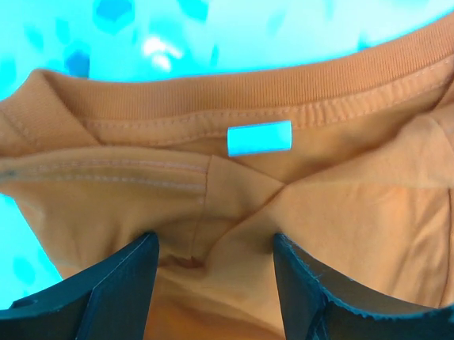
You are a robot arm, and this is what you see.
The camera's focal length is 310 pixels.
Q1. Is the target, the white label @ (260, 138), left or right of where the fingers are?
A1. right

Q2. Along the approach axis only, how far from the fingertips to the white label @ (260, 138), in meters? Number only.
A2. 0.022

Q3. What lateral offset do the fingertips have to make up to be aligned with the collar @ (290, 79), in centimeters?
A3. right 3.3

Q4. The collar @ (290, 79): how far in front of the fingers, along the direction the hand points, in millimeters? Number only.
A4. 40

